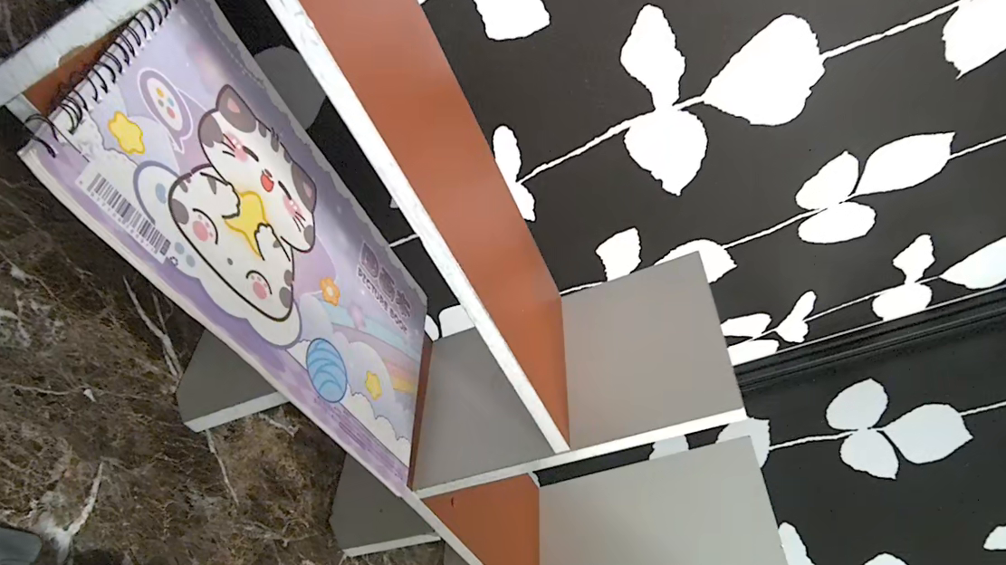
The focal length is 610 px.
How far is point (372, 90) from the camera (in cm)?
26.6
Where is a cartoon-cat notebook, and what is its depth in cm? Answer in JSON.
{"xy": [177, 155], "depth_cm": 31.7}
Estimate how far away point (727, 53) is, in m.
0.536
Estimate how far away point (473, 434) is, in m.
0.460
